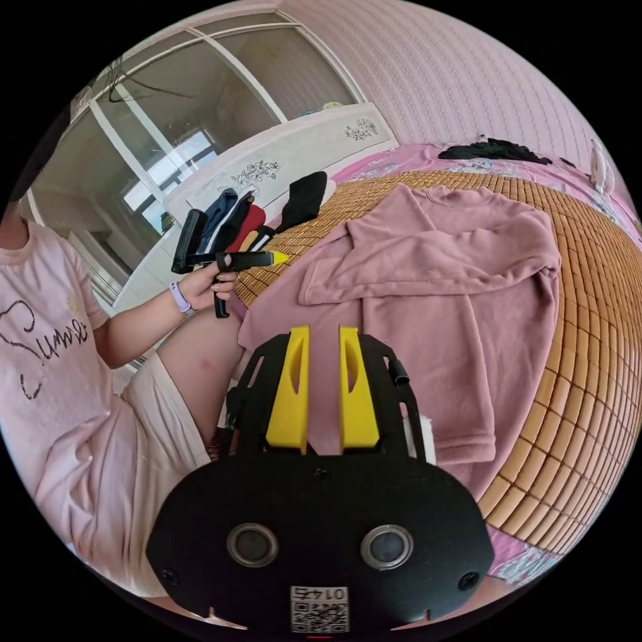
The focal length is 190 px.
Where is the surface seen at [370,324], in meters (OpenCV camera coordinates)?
(0.075, -0.004, 0.284)

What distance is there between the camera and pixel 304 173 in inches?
43.29

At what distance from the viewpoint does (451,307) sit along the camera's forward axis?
0.769 feet

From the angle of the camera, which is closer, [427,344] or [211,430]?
[427,344]

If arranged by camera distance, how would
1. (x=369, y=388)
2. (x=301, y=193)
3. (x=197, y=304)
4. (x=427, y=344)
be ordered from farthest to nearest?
(x=301, y=193), (x=197, y=304), (x=427, y=344), (x=369, y=388)

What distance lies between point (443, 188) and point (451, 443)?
655mm

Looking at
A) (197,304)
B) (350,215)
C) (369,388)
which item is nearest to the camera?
(369,388)

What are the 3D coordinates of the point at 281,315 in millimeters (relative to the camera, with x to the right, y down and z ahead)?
(-90, -23, 411)

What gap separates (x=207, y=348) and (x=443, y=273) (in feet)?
1.765

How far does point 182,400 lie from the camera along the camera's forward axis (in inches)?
12.04

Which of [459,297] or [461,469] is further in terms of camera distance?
[459,297]

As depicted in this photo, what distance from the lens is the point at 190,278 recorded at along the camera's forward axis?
304 millimetres

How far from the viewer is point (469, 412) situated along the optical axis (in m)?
0.153

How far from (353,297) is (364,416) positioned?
285 mm

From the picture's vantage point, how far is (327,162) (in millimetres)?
1137

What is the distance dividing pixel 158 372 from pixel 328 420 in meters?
0.369

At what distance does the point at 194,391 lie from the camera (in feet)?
1.129

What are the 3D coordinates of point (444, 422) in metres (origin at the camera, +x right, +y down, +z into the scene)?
(0.134, 0.105, 0.162)

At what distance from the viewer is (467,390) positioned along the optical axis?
0.166 m

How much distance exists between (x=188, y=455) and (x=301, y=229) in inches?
33.27

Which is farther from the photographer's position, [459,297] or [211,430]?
[211,430]

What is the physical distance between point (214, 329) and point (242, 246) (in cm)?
49.3

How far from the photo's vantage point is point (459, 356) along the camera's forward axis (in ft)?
0.635
